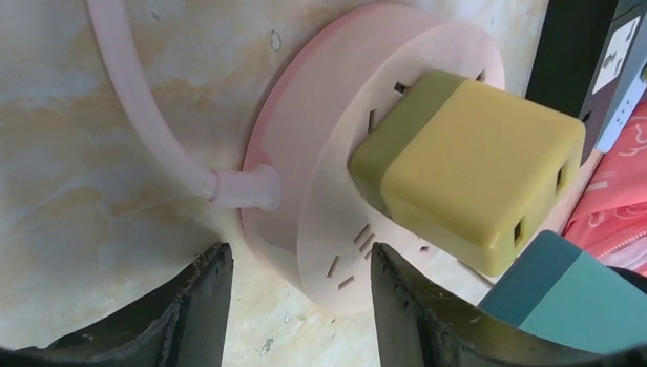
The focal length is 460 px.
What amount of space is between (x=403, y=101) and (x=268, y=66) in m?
0.040

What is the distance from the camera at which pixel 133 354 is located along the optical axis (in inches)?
2.41

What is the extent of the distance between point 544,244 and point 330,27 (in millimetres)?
99

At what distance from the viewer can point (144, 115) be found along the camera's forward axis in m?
0.104

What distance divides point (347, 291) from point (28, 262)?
0.098 meters

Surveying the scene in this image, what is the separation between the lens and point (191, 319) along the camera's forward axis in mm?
90

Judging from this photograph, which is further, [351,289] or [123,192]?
[351,289]

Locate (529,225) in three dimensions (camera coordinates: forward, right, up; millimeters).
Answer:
(113, 50, -10)

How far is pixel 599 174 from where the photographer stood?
1.524ft

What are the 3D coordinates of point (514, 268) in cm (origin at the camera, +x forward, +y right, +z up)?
(15.3, 6.3, -2.8)

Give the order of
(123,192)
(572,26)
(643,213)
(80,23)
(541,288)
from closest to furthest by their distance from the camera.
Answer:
1. (80,23)
2. (123,192)
3. (541,288)
4. (572,26)
5. (643,213)

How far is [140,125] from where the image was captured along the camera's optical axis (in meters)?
0.105

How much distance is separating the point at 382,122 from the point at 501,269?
4.9 cm

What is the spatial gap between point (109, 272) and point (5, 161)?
0.140 ft

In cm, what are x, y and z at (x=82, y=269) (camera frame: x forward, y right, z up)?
(11.6, -6.4, -2.3)

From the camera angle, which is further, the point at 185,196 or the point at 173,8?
the point at 185,196

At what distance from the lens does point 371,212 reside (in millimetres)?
147

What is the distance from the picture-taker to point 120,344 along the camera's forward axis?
0.223 feet

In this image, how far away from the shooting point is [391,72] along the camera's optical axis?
12.3 cm

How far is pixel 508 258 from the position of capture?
113 mm

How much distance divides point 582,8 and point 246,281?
204 millimetres

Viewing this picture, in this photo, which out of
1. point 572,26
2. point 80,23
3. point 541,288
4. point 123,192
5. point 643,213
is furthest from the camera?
point 643,213

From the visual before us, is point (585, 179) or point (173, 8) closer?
point (173, 8)
